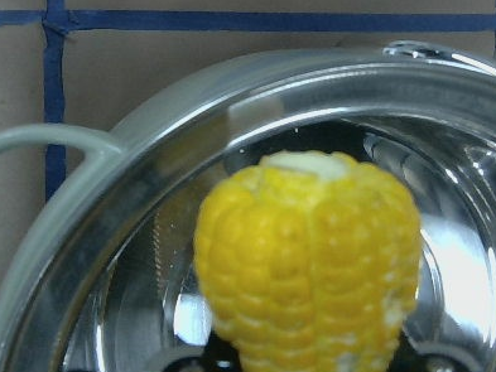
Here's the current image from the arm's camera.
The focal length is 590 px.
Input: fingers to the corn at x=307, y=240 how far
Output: 2.3 inches
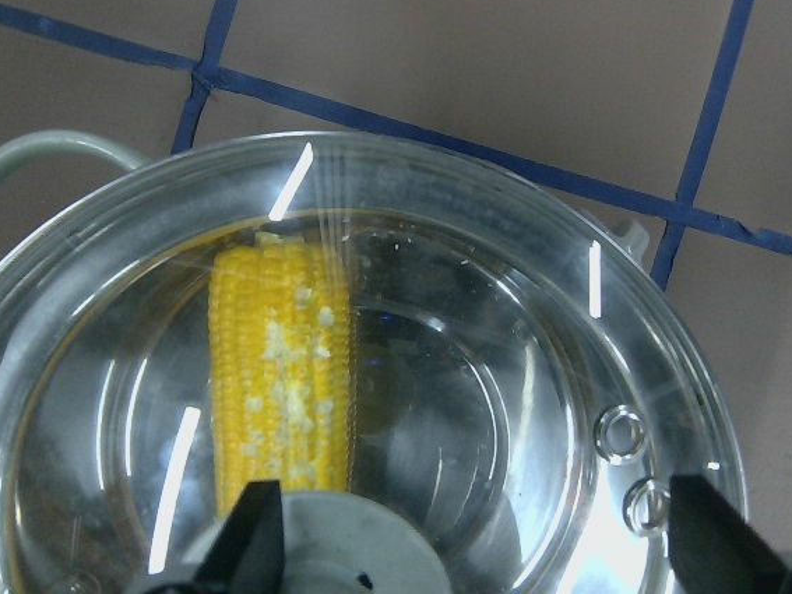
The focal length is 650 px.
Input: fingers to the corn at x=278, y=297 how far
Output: 3.5 inches
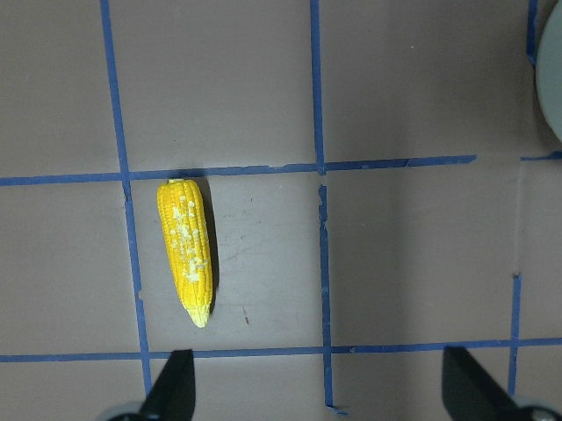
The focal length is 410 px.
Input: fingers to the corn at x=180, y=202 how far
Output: 12.8 inches
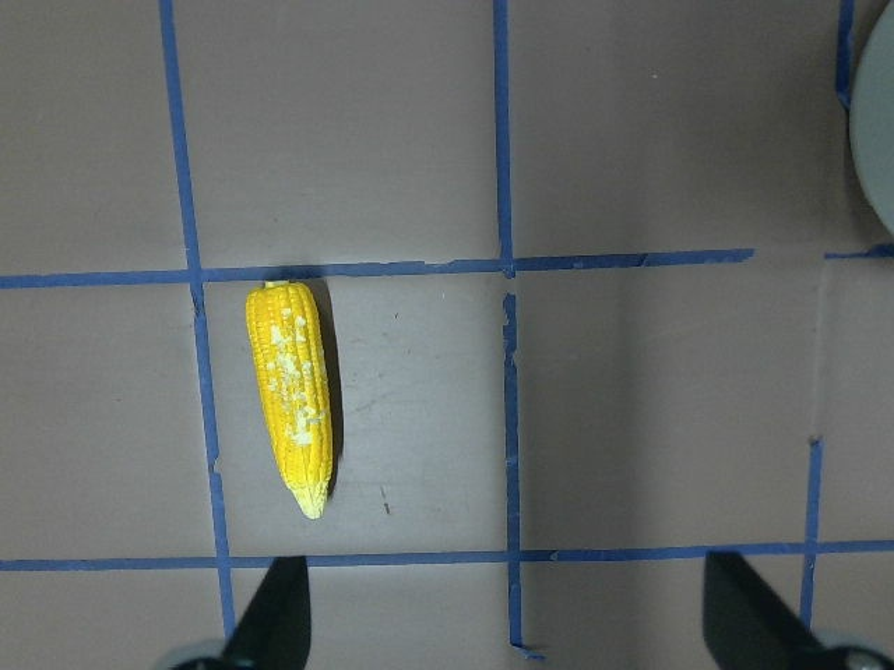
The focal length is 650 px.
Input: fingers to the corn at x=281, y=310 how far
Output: 12.8 inches
